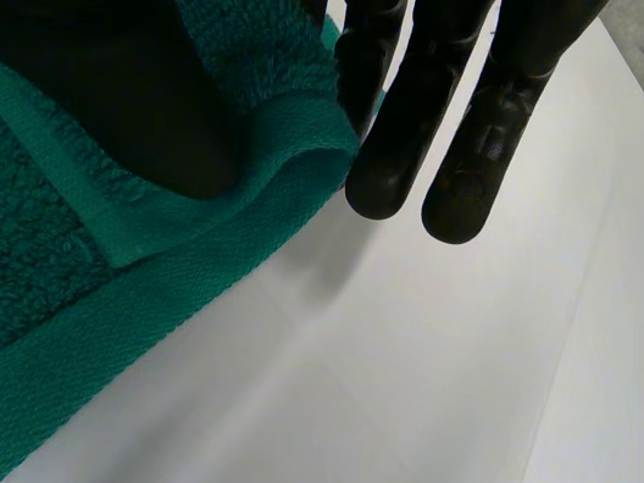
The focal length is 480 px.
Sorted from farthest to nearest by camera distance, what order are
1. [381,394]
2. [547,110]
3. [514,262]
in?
[547,110], [514,262], [381,394]

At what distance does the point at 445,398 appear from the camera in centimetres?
18.2

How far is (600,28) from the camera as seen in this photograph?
0.497 m

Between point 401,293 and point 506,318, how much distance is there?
70 mm

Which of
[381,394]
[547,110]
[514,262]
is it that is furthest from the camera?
[547,110]

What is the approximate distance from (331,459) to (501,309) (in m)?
0.115

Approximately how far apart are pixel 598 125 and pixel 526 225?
192mm

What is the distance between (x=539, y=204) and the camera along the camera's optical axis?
277 mm

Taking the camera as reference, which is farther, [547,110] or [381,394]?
[547,110]

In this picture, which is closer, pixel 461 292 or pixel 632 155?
pixel 461 292

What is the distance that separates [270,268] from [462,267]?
99 millimetres

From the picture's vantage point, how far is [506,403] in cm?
20.6

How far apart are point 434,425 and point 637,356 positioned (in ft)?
0.688

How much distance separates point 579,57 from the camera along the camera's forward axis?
42.1 centimetres

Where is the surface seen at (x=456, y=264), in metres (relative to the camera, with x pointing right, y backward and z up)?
(0.057, -0.207, -0.010)

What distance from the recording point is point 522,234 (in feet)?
0.830

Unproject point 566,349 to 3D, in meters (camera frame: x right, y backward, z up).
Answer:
(0.125, -0.251, -0.055)

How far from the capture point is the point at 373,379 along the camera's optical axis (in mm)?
161

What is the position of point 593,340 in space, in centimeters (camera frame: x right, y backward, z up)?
(15.2, -27.5, -5.6)

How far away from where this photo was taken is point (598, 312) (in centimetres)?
28.8

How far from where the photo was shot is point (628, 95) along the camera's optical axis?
473mm

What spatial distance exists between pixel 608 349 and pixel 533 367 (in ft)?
0.294
